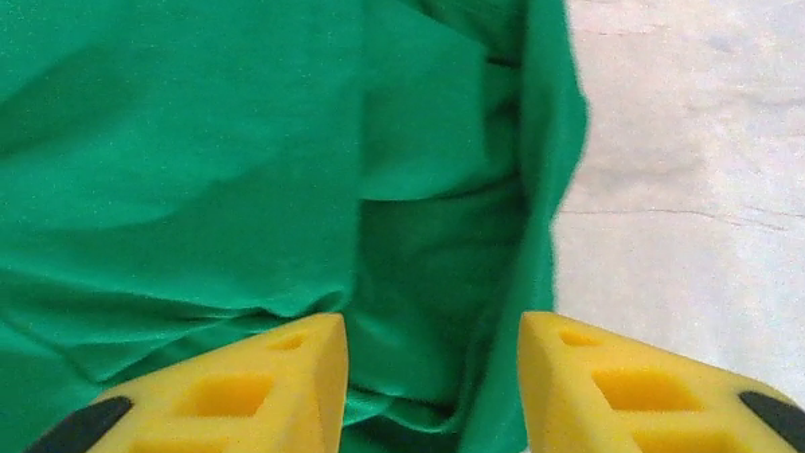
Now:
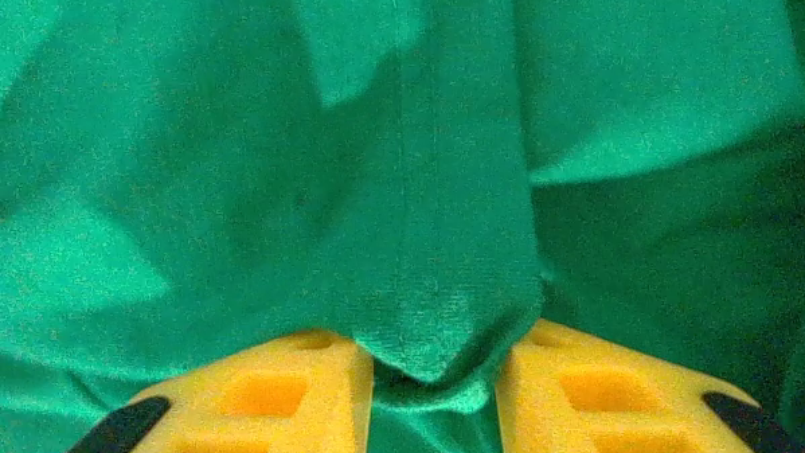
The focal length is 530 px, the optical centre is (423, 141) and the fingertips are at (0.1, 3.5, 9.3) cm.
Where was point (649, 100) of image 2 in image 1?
[417, 156]
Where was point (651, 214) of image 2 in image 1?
[413, 232]
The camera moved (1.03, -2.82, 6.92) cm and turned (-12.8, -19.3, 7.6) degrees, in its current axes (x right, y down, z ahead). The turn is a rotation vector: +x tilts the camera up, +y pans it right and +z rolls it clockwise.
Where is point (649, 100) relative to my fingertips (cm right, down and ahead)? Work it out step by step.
Same point in image 1: (417, 156)
Lens distortion: small
With the camera's turn undone = (417, 156) rotated by (12.8, 19.3, -7.6) degrees = (598, 21)
Disparity in y = 21 - 100 = -79 px
Pixels from centre = 21 - 141 = -120 px
Depth = (focal length × move down - pixels from centre × move ahead) / disparity = (530 × (-2.82) - (-120) × 6.92) / (-79) = (-1494.6 - (-830.4)) / (-79) = -664.2 / (-79) = 8.4 cm
Right of the camera = (x - centre x) × depth / focal length = (649 - 423) × 8.4 / 530 = 3.6 cm
Down from the camera = (y - centre y) × depth / focal length = (100 - 141) × 8.4 / 530 = -0.6 cm
From the fingertips = (right, down, depth) - fingertips = (3.6, -0.6, 8.4) - (0.1, 3.5, 9.3) = (3.5, -4.1, -0.9) cm
Between the fingers? no
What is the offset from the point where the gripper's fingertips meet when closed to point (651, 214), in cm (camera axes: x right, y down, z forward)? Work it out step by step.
Same point in image 1: (413, 232)
Lens distortion: small
With the camera's turn undone = (413, 232) rotated by (12.8, 19.3, -7.6) degrees = (601, 102)
Disparity in y = 102 - 214 = -112 px
Pixels from centre = 102 - 141 = -39 px
Depth = (focal length × move down - pixels from centre × move ahead) / disparity = (530 × (-2.82) - (-39) × 6.92) / (-112) = (-1494.6 - (-269.88)) / (-112) = -1224.72 / (-112) = 10.9 cm
Right of the camera = (x - centre x) × depth / focal length = (651 - 423) × 10.9 / 530 = 4.7 cm
Down from the camera = (y - centre y) × depth / focal length = (214 - 141) × 10.9 / 530 = 1.5 cm
From the fingertips = (right, down, depth) - fingertips = (4.7, 1.5, 10.9) - (0.1, 3.5, 9.3) = (4.6, -2.0, 1.6) cm
Between the fingers? no
